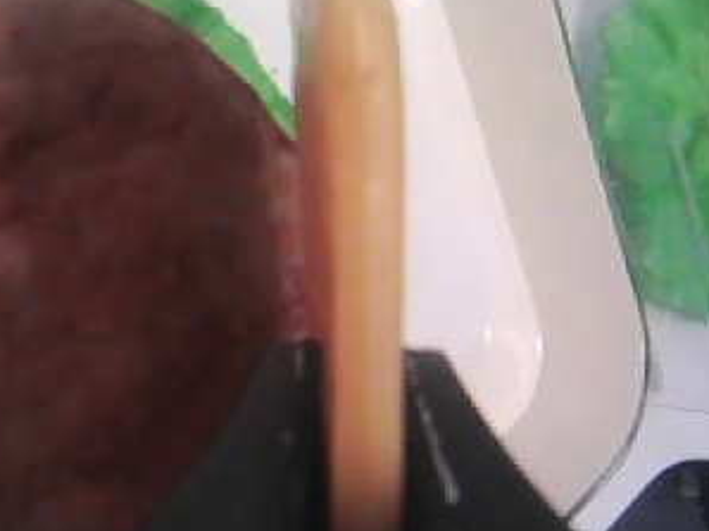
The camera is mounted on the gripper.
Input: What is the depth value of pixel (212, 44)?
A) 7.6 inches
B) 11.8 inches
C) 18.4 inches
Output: A)
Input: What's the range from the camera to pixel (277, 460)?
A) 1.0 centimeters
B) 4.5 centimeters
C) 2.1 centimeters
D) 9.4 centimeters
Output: D)
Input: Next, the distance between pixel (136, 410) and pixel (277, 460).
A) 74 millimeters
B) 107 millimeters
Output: A)
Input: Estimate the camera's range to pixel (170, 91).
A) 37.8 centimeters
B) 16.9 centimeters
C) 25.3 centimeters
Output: B)
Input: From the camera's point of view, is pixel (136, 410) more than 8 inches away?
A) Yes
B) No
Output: B)
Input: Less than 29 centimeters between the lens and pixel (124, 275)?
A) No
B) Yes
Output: B)
